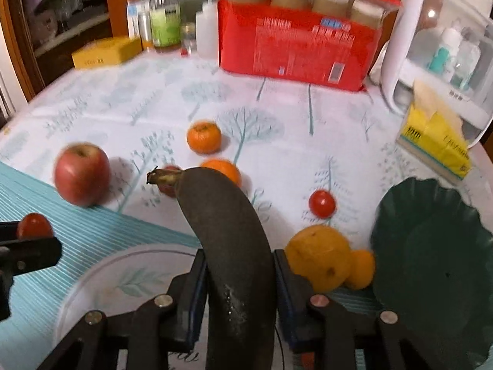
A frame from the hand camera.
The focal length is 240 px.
In which direction, right or left, would the yellow box near (106, 52) travel across the frame if it were taken away from the middle? Left.
Sorting the cherry tomato near (322, 203) and the yellow tissue pack near (437, 140) by pixel x in descending order, which comes first, the yellow tissue pack near (437, 140) or the cherry tomato near (322, 203)? The yellow tissue pack.
From the viewpoint of someone facing the lens, which side is the yellow tissue pack near (437, 140) on when compared to the cherry tomato near (322, 203), right or left? Left.
